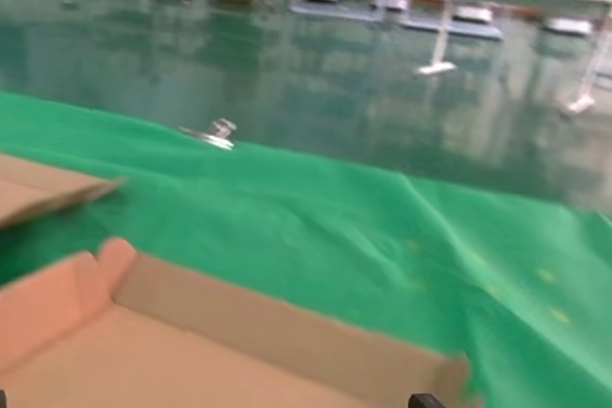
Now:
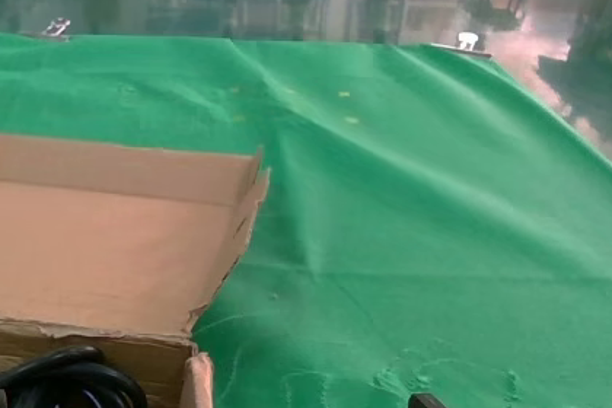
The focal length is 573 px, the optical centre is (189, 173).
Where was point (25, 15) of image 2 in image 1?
[167, 77]
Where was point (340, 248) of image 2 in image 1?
out of view
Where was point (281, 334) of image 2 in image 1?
out of view
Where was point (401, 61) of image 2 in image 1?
out of view
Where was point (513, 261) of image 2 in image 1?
out of view
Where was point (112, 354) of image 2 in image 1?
out of view
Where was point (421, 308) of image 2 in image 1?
out of view
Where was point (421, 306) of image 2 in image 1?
out of view
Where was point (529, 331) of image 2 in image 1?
out of view
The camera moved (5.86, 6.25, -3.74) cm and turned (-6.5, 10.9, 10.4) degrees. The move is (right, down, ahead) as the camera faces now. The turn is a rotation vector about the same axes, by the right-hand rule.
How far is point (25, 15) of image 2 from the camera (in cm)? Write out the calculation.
In image 1: (167, 77)
Lens distortion: small
Without the rotation = (167, 77) rotated by (6.5, -10.9, -10.4) degrees = (30, 21)
Disparity in y = 21 - 15 = 6 px, too small to triangulate
Depth by eye: about 325.3 cm
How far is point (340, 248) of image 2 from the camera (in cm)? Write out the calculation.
In image 1: out of view, so can't triangulate
Depth by eye: about 38.1 cm
